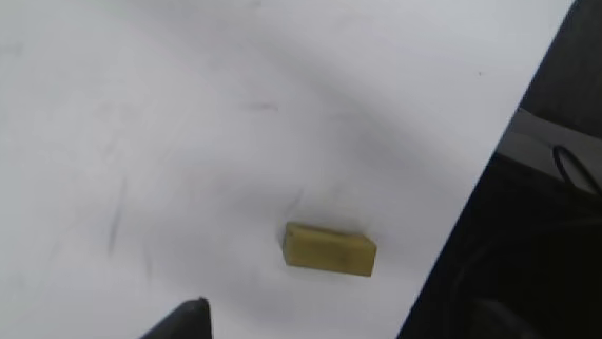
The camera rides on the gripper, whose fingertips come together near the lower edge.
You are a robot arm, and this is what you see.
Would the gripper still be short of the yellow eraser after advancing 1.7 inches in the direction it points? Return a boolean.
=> true
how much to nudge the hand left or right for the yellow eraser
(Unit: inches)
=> Approximately 0.1 inches left.
